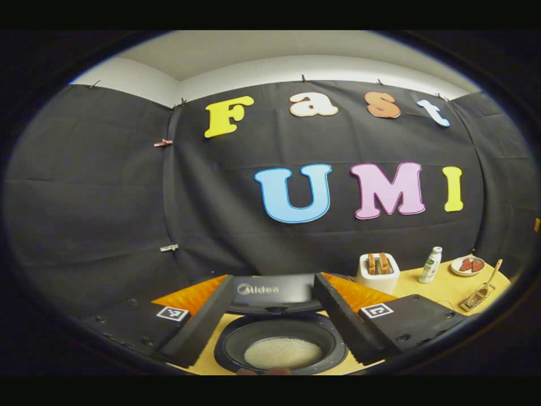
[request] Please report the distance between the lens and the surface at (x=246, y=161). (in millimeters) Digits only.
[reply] 826
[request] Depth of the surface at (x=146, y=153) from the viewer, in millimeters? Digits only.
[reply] 756
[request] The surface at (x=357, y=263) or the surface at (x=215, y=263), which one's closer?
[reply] surface at (x=357, y=263)
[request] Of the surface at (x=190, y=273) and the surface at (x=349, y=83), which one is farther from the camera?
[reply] surface at (x=190, y=273)
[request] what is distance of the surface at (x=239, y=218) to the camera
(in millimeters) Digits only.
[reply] 848
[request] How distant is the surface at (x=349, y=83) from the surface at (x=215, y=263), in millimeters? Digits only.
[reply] 1325
